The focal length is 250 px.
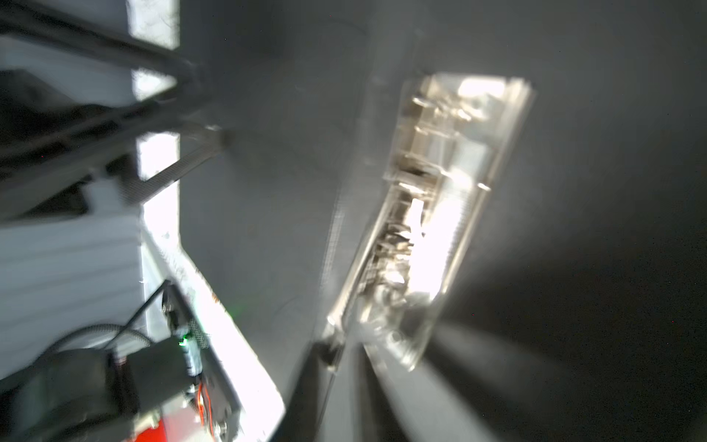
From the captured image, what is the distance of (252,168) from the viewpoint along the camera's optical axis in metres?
0.162

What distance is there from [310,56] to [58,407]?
1.020ft

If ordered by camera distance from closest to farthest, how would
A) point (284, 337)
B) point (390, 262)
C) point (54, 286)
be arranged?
point (390, 262)
point (284, 337)
point (54, 286)

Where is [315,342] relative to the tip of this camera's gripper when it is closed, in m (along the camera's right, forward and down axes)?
(-0.014, 0.048, 0.018)

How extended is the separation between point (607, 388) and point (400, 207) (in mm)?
71

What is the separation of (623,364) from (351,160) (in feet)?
0.321

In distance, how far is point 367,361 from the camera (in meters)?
0.094

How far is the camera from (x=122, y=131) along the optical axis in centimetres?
8.5

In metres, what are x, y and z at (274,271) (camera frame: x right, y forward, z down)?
(-0.043, 0.161, 0.034)

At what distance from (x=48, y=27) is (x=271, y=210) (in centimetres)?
10.4

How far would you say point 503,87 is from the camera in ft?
0.227

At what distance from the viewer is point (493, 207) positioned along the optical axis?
0.247 ft

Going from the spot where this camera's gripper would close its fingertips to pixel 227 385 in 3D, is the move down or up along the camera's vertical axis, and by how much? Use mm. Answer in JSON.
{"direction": "down", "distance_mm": 111}

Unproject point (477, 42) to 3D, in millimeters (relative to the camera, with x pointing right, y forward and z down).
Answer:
(40, 72, -47)

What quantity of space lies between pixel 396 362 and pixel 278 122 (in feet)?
0.414

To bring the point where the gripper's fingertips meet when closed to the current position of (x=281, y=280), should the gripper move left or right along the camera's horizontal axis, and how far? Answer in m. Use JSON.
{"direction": "left", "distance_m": 0.037}

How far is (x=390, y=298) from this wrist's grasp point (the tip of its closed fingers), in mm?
29

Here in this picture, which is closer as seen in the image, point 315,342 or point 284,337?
point 315,342

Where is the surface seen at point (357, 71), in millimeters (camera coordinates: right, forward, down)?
(6, 99, -54)

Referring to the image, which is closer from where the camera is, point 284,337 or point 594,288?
point 594,288

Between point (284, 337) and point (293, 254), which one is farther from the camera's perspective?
point (284, 337)

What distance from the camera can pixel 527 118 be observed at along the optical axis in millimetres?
67

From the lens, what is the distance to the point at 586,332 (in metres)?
0.065

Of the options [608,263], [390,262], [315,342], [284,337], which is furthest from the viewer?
[284,337]

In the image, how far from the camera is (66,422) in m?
0.194

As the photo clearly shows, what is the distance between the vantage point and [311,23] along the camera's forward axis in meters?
0.111

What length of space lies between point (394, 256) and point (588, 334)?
0.189 feet
